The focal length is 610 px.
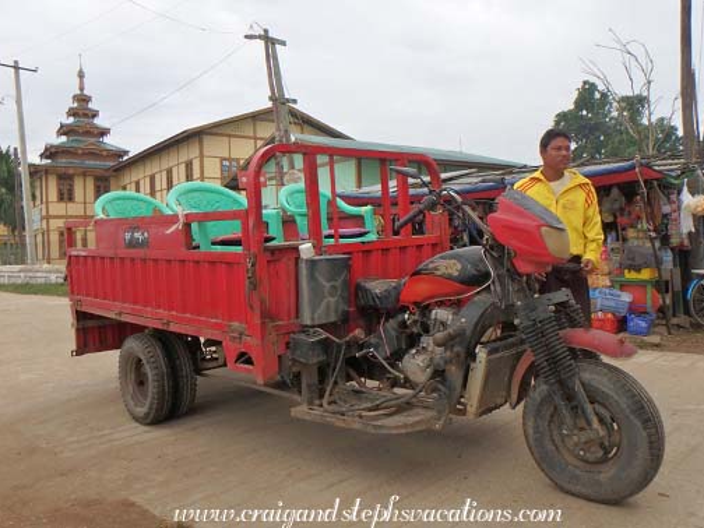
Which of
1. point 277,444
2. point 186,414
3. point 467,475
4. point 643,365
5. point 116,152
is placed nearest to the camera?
point 467,475

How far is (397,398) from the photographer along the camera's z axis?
3.40m

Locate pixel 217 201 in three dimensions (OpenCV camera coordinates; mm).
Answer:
(-1148, -531, 5301)

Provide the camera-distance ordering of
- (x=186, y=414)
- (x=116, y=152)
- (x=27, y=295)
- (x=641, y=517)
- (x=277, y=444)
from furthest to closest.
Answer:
1. (x=116, y=152)
2. (x=27, y=295)
3. (x=186, y=414)
4. (x=277, y=444)
5. (x=641, y=517)

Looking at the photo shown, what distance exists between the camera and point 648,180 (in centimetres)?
779

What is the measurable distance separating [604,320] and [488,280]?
17.5 ft

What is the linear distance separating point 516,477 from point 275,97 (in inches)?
480

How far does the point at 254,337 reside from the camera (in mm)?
3523

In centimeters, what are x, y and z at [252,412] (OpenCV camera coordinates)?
(-79, 118, 493)

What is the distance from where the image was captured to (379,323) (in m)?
3.86

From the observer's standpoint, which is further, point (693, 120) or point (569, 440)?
point (693, 120)

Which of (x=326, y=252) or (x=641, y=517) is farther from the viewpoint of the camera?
(x=326, y=252)

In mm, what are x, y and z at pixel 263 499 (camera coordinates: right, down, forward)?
(-462, 1232, 3238)

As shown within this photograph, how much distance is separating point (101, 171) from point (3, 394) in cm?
3126

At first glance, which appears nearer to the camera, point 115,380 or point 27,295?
point 115,380

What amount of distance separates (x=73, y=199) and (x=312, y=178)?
3513 cm

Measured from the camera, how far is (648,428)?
268cm

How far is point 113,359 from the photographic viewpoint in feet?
24.4

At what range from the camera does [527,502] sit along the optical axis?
3002mm

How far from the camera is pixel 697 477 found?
3189mm

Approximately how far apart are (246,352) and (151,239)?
1361 mm

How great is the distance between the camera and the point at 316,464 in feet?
12.2

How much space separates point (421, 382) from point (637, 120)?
1537 cm
